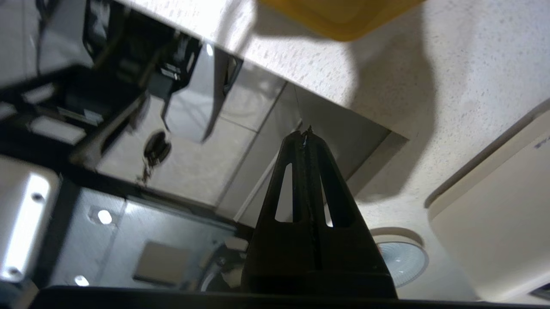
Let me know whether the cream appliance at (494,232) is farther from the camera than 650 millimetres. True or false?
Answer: false
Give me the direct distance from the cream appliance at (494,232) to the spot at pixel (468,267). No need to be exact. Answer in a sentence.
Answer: The distance from the cream appliance at (494,232) to the spot at pixel (468,267) is 56 millimetres.
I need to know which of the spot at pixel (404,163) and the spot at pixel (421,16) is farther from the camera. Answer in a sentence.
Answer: Of the pair the spot at pixel (404,163) and the spot at pixel (421,16), the one farther out is the spot at pixel (404,163).
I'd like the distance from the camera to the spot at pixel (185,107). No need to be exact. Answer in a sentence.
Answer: The depth at the spot at pixel (185,107) is 930 millimetres.
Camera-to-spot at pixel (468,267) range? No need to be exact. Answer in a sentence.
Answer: From the lens, the spot at pixel (468,267) is about 350 millimetres away.
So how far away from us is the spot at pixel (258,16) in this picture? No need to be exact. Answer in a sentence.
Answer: From the viewpoint of this photo, the spot at pixel (258,16) is 263 millimetres away.
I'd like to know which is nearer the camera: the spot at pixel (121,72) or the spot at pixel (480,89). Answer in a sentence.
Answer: When the spot at pixel (121,72) and the spot at pixel (480,89) are compared by distance to the camera, the closer is the spot at pixel (480,89).
